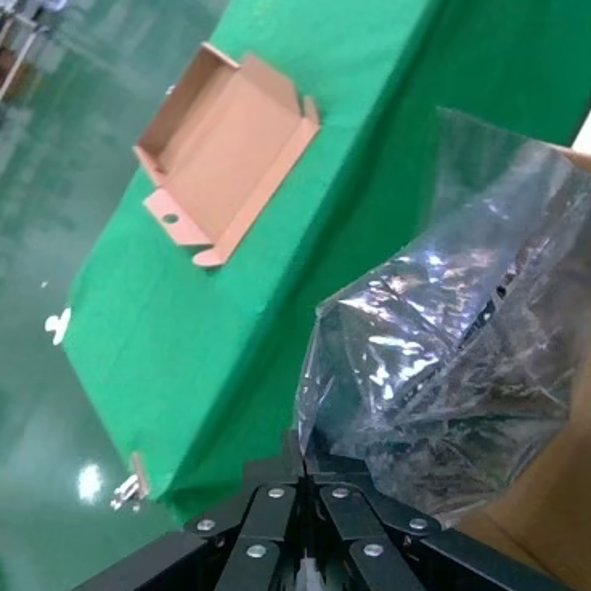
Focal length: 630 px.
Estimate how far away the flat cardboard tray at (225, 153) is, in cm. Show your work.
Actual span ≈ 29.5 cm
Opposite edges: (162, 229), (273, 70)
Span in pixels = √((273 - 162)² + (229 - 70)²) = 194 px
Distance = focal length · actual span / span in pixels = 630 · 29.5 / 194 = 95.8 cm
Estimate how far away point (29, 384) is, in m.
3.341
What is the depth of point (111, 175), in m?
3.856
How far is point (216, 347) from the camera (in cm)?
84.1
